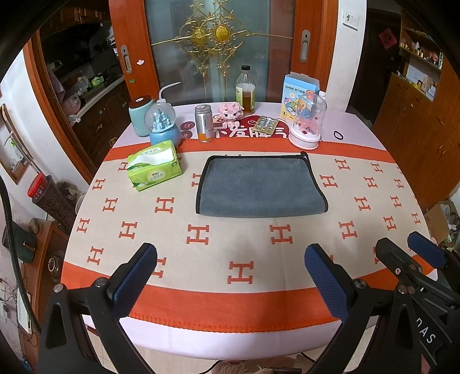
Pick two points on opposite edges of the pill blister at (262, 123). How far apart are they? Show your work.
Actual span: about 7.4 cm
Opposite edges: (255, 122), (276, 127)
Apparent span = sqrt((276 - 255)^2 + (127 - 122)^2) = 22 px
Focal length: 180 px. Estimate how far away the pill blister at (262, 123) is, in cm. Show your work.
Distance from the camera = focal length * actual span / apparent span = 180 * 7.4 / 22 = 60.5 cm
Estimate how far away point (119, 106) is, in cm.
145.5
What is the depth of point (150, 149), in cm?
43.1
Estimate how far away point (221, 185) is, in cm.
41.7
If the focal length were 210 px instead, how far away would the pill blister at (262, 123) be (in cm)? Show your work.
Distance from the camera = focal length * actual span / apparent span = 210 * 7.4 / 22 = 70.6 cm
